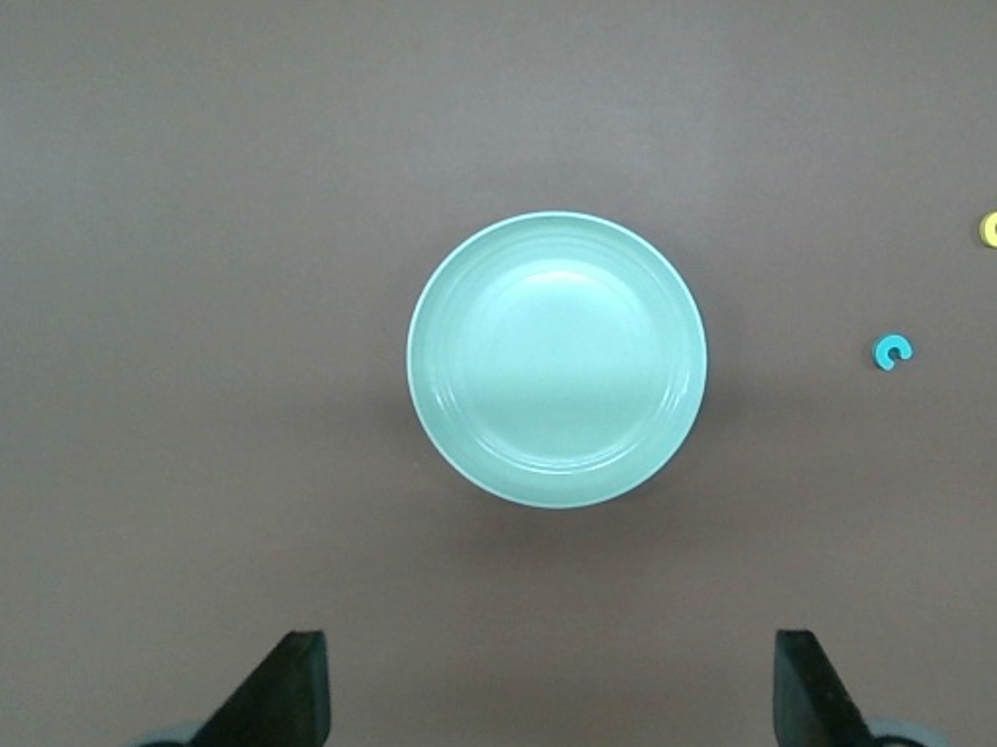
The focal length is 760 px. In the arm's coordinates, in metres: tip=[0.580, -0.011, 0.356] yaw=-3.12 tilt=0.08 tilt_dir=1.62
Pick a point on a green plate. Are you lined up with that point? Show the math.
Green plate: pixel (557, 359)
Spot straight below the gripper: (585, 362)
Offset right in the image: about -0.019 m
Offset up in the image: about 0.002 m
Image right, in the arm's axes = (cos(yaw), sin(yaw)) = (cos(-3.12), sin(-3.12)) = (-1.000, -0.022)
Image up, in the arm's axes = (-sin(yaw), cos(yaw)) = (0.022, -1.000)
Move = offset right * image right + offset up * image up = -0.019 * (-1.000, -0.022) + 0.002 * (0.022, -1.000) = (0.019, -0.002) m
New position = tip + move = (0.580, -0.011) + (0.019, -0.002) = (0.599, -0.013) m
Length of the move = sqrt(0.019^2 + (-0.002)^2) = 0.019 m
Lined up (within 0.02 m)? 0.019 < 0.02, so yes
